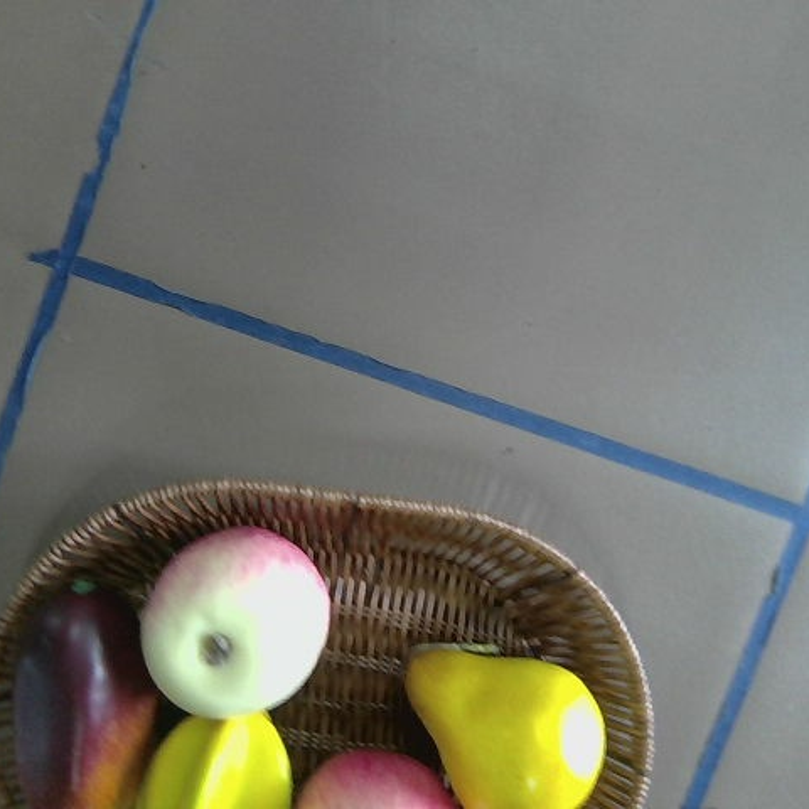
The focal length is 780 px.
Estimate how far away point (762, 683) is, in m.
0.408
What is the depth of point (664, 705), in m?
0.407
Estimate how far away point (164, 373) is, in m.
0.394
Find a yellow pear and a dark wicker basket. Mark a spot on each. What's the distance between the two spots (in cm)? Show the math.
Yellow pear: at (516, 725), depth ~ 33.3 cm
Dark wicker basket: at (415, 572), depth ~ 39.4 cm
Difference in the image plane ~ 6.5 cm
Depth difference = 39.4 - 33.3 = 6.1 cm
Total distance = sqrt(difference in the image plane**2 + depth difference**2) = sqrt(6.5**2 + 6.1**2) = 8.9 cm
